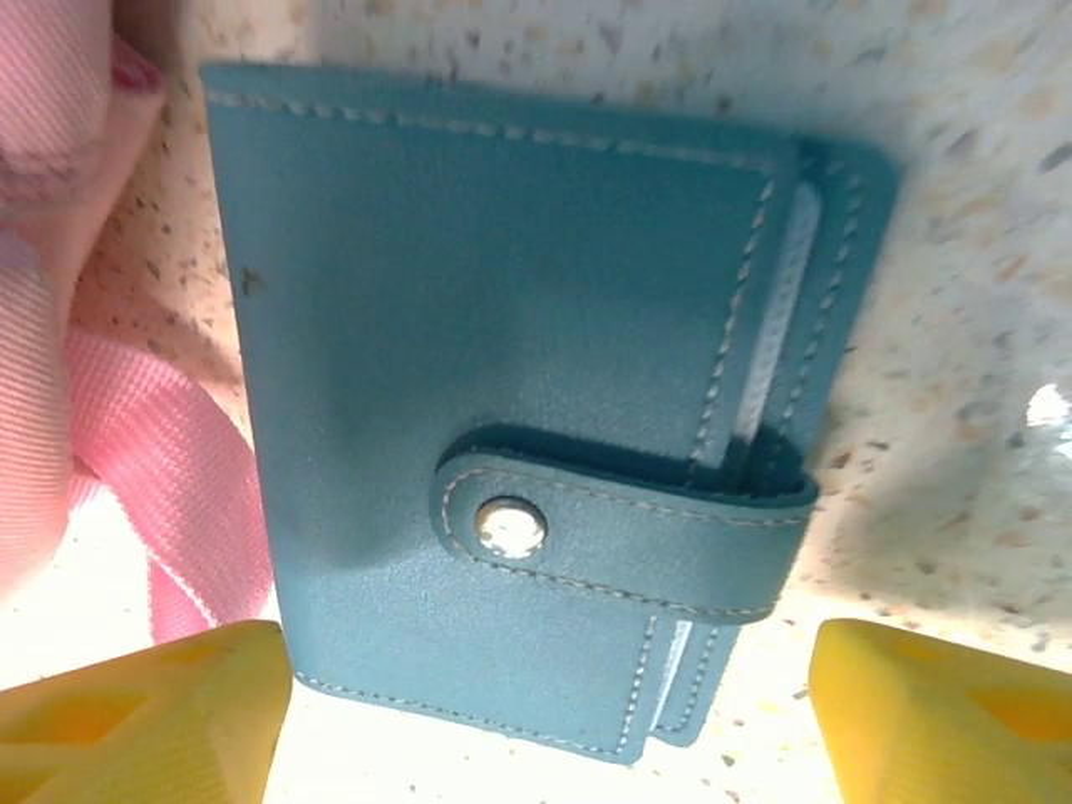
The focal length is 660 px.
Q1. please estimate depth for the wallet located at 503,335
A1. The camera is 79 mm from the wallet located at 503,335.

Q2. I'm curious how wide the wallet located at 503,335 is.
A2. About 75 mm across.

